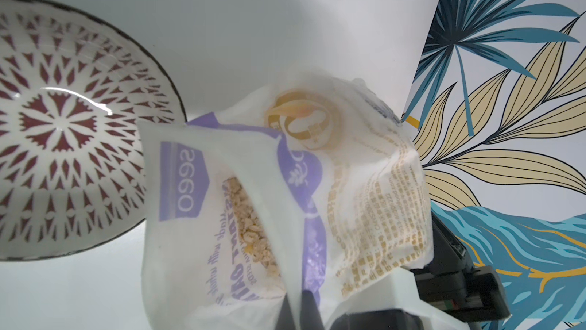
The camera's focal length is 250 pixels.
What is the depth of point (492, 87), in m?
0.504
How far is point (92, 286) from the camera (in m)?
0.197
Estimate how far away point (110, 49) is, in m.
0.130
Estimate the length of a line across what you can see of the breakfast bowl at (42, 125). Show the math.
True size: about 11.3 cm
Edges: (66, 9), (66, 255)
Apparent size = 255 - 9 = 246 px
